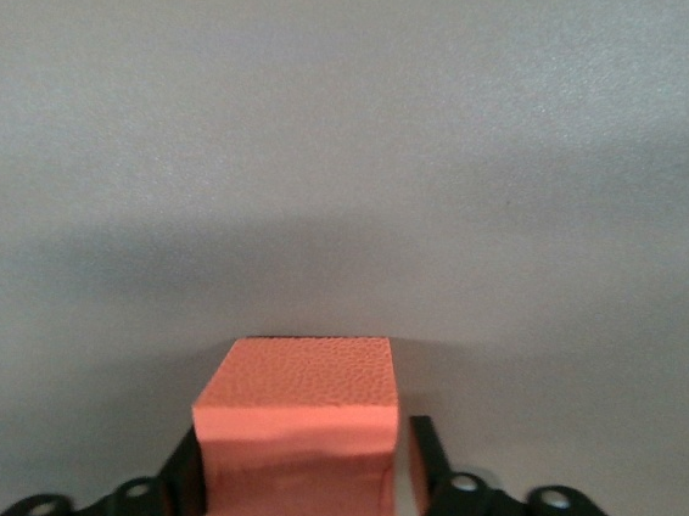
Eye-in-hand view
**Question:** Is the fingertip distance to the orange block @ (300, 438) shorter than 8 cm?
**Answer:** Yep

